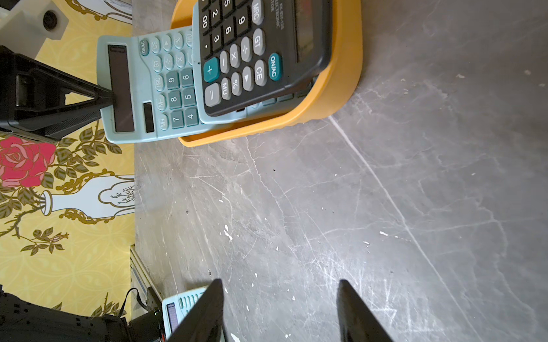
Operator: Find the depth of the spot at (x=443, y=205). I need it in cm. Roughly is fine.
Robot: Along the camera's viewing axis, the spot at (x=443, y=205) is 15 centimetres out.
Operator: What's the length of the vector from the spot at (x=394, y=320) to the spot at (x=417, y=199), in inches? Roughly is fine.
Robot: The distance separating the spot at (x=394, y=320) and the spot at (x=417, y=199) is roughly 4 inches.
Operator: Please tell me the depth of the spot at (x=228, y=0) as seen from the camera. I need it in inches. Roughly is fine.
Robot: The spot at (x=228, y=0) sits 7 inches from the camera.
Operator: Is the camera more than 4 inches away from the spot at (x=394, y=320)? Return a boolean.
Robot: true
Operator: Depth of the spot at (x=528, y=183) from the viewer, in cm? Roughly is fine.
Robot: From the lens, the spot at (x=528, y=183) is about 12 centimetres away.
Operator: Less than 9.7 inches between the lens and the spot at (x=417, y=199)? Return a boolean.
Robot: true
